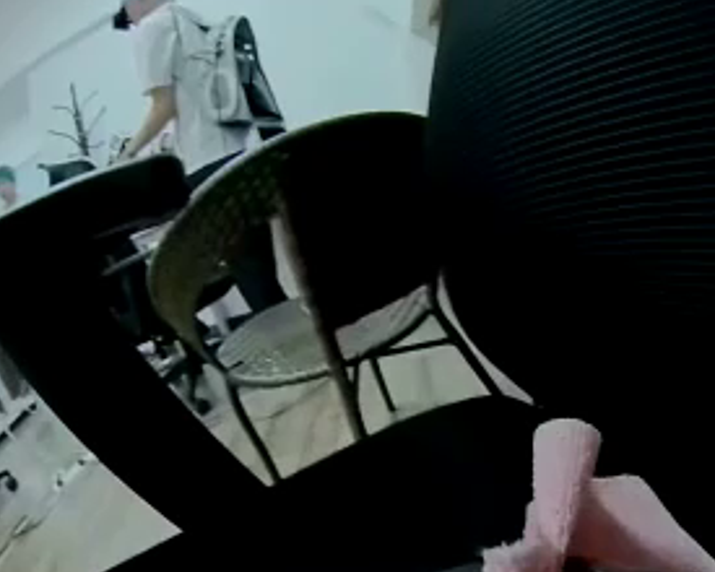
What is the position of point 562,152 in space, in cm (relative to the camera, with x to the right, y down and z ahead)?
(7.4, -5.5, 13.8)

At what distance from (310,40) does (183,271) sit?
218.4 centimetres

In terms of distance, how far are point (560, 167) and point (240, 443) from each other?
4.416 feet

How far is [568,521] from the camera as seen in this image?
8.1cm

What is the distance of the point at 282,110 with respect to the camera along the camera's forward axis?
2.35m

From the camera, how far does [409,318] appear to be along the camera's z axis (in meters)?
0.69

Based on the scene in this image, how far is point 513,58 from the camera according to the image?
0.15 metres

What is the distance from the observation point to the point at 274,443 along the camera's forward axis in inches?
47.88

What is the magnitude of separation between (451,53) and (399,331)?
1.698 feet

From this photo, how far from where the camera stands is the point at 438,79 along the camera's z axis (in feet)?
0.67

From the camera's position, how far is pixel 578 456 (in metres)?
0.09

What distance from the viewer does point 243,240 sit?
51.7 centimetres

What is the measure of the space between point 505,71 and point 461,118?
1.44 inches

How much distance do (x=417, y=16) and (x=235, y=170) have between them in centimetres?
193.9

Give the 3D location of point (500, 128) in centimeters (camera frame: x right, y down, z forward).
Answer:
(5.7, -7.2, 16.6)

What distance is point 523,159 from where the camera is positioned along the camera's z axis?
15.7 cm

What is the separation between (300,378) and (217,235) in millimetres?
246

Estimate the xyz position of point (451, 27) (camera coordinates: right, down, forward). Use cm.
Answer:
(3.5, -13.1, 18.6)
